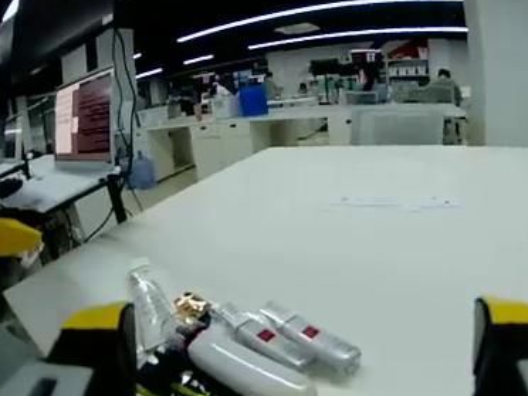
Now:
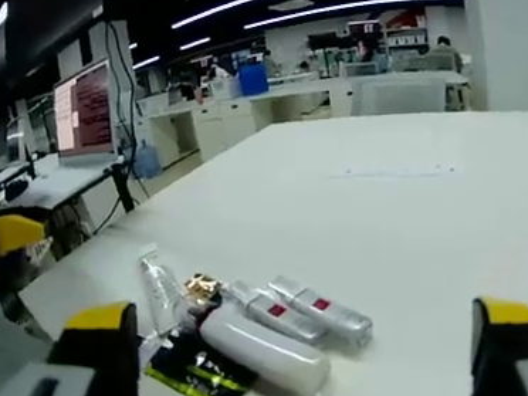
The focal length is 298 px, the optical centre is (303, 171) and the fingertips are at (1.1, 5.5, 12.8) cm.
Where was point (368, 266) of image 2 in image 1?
[358, 296]
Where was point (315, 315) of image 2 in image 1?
[304, 343]
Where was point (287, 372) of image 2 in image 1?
out of view
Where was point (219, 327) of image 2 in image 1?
[207, 347]
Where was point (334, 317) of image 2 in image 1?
[323, 345]
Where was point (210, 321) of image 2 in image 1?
[198, 341]
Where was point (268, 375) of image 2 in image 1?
out of view
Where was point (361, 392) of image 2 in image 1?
out of view
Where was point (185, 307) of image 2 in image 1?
[173, 325]
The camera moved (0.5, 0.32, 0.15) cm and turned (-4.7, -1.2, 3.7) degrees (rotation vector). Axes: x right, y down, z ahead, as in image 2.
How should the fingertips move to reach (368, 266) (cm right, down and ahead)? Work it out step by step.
Match in image 1: (358, 296)
Lens distortion: small
Without the rotation = (358, 296) rotated by (4.7, 1.2, -3.7) degrees = (370, 265)
Disparity in x = 370 - 368 = 2 px, too small to triangulate
Estimated depth ≈ 34.8 cm
Right of the camera ≈ 8.0 cm
Down from the camera ≈ 11.6 cm
From the fingertips = (right, down, depth) - fingertips = (8.0, 11.6, 34.8) - (1.1, 5.5, 12.8) = (6.9, 6.1, 22.0) cm
Between the fingers? no
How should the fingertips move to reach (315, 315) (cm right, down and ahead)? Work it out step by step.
Match in image 1: (304, 343)
Lens distortion: too large to triangulate
Estimated depth ≈ 25.2 cm
Right of the camera ≈ 1.1 cm
Down from the camera ≈ 13.3 cm
From the fingertips = (right, down, depth) - fingertips = (1.1, 13.3, 25.2) - (1.1, 5.5, 12.8) = (0.0, 7.8, 12.4) cm
Between the fingers? no
